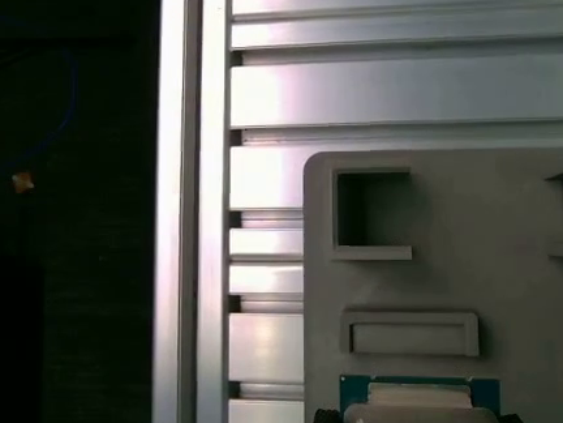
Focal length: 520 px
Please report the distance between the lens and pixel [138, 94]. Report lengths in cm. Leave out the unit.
121.8

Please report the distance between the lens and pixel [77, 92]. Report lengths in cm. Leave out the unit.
123.8

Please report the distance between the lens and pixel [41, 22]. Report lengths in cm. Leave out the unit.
125.8

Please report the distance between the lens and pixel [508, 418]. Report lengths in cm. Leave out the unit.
13.7

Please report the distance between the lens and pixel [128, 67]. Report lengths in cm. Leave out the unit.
122.0

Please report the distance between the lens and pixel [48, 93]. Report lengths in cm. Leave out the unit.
124.8

